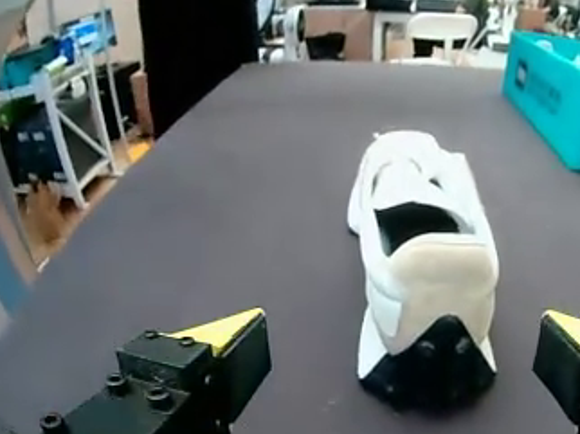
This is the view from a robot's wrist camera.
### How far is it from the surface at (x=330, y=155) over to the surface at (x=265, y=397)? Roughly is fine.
It comes to 0.35 metres.

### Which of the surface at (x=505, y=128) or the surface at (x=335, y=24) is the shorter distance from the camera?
The surface at (x=505, y=128) is closer.

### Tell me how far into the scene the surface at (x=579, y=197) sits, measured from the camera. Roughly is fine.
Roughly 0.36 metres.

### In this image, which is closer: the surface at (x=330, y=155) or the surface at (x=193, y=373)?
The surface at (x=193, y=373) is closer to the camera.

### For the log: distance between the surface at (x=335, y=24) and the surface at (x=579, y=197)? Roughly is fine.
Looks like 2.44 metres.

